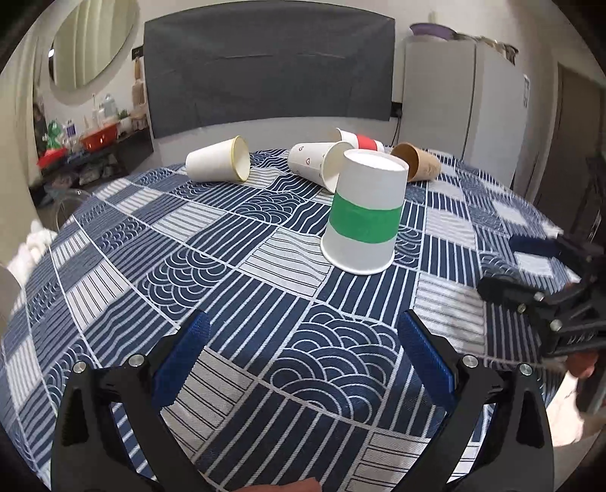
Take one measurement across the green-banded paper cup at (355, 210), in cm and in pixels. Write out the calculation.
Physical span ≈ 5.6 cm
Endpoints: (332, 204), (399, 221)
Span in the image = √((399 - 332)² + (221 - 204)²) = 69 px
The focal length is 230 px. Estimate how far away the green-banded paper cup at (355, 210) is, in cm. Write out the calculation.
Distance from the camera = focal length · physical span / span in the image = 230 · 5.6 / 69 = 18.7 cm
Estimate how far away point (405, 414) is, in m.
0.102
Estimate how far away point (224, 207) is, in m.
0.286
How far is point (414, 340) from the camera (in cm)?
9.1
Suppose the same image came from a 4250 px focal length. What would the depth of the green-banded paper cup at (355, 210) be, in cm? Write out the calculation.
Distance from the camera = focal length · physical span / span in the image = 4250 · 5.6 / 69 = 344.9 cm
